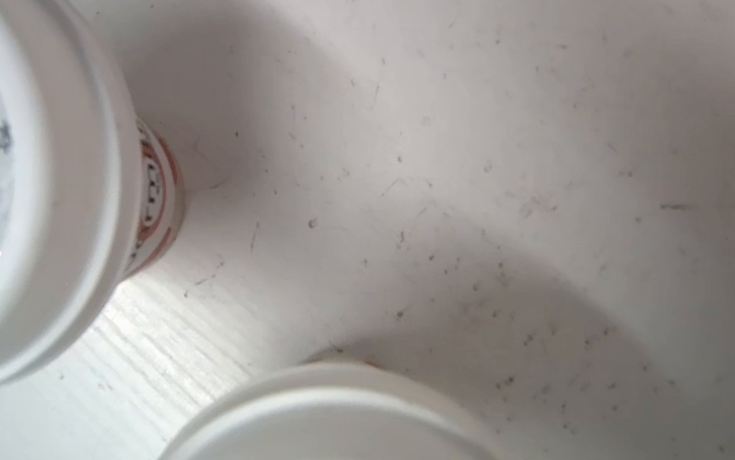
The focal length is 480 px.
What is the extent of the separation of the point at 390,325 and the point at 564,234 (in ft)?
0.188

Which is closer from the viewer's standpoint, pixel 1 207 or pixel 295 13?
pixel 1 207

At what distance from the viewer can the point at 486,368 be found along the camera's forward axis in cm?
14.7

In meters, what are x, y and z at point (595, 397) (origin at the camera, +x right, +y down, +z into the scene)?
(0.068, 0.047, 0.149)

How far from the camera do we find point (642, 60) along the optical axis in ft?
0.492

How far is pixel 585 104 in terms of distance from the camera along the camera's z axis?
149 mm

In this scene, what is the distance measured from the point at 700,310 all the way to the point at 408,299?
87 millimetres

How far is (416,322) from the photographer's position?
0.476 ft

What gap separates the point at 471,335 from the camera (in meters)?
0.146

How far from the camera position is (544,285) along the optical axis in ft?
0.485

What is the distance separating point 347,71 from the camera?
143 mm

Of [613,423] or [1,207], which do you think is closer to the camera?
[1,207]

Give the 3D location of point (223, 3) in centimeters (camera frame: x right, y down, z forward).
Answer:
(-4.2, -6.1, 14.0)

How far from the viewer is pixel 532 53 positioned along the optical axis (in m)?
0.148

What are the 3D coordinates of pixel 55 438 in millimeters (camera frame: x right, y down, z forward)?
(-95, 59, 138)

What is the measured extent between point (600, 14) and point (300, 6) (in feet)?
0.287

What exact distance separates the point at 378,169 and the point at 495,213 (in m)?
0.037

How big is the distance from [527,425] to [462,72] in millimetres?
99

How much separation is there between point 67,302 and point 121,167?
0.022 m

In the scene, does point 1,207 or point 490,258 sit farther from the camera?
point 490,258

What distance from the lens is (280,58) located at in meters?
0.142
